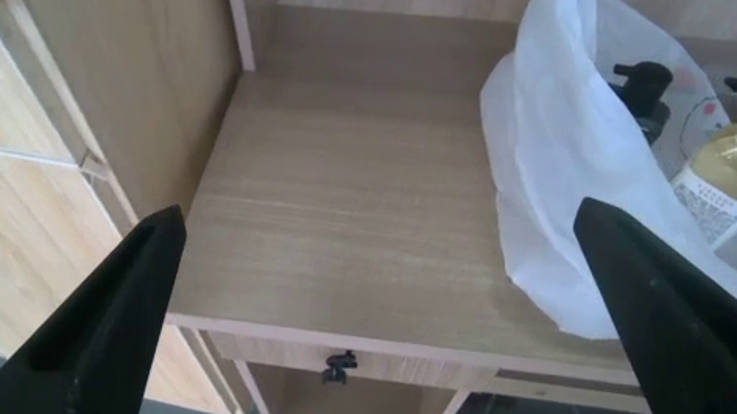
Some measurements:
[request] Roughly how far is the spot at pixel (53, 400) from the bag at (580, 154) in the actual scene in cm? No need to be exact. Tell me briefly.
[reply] approx 40 centimetres
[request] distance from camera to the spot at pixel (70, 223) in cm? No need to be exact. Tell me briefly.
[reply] Close to 44 centimetres.
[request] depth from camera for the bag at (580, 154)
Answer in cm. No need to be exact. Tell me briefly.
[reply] Around 41 centimetres.
